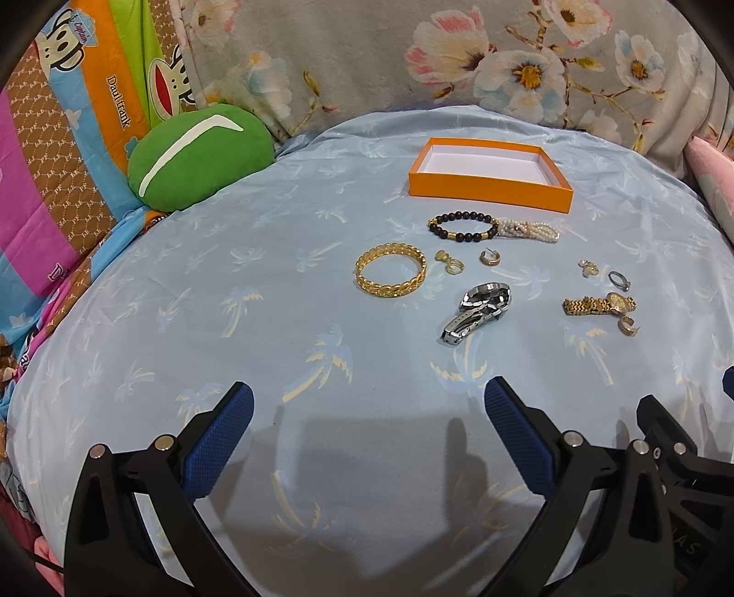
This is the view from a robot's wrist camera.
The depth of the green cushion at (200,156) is 468 mm.
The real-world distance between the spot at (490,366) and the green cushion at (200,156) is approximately 631 mm.
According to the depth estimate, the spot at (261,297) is 225 mm from the camera.
